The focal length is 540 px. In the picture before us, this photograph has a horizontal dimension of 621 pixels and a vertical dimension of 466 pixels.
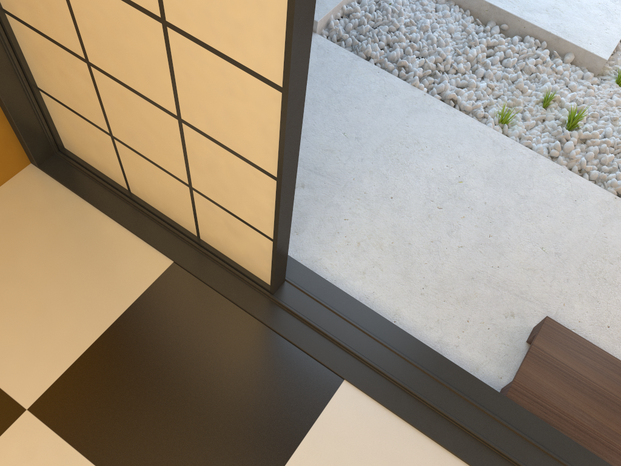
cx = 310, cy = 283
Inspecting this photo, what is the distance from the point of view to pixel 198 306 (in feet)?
5.45

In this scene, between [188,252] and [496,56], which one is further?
[496,56]

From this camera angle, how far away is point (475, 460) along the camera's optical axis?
59.5 inches

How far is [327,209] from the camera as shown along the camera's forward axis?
205cm

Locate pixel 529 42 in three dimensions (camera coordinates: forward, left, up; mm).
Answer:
(2635, -1076, 1188)

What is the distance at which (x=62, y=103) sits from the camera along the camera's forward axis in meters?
1.61

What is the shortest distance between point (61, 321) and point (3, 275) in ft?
0.82

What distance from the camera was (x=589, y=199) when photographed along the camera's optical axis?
2.19 m

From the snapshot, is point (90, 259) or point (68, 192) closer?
point (90, 259)

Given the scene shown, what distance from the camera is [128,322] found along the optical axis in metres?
1.61

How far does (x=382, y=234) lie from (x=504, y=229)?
1.60 ft

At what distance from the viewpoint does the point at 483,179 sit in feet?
7.19

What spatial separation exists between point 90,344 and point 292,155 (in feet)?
2.82

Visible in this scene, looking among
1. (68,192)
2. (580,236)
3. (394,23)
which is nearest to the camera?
(68,192)

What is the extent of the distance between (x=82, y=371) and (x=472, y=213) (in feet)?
4.94

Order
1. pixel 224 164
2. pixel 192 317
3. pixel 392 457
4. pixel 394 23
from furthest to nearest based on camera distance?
pixel 394 23
pixel 192 317
pixel 392 457
pixel 224 164

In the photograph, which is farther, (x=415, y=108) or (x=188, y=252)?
(x=415, y=108)

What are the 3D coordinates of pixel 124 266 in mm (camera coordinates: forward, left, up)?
(1703, 593, 56)

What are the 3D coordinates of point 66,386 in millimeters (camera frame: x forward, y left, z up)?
(1508, 687, -289)

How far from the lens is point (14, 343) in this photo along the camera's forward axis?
5.09ft

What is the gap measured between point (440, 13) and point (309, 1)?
217cm

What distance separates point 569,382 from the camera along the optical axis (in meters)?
1.69

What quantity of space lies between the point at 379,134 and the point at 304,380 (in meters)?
1.18
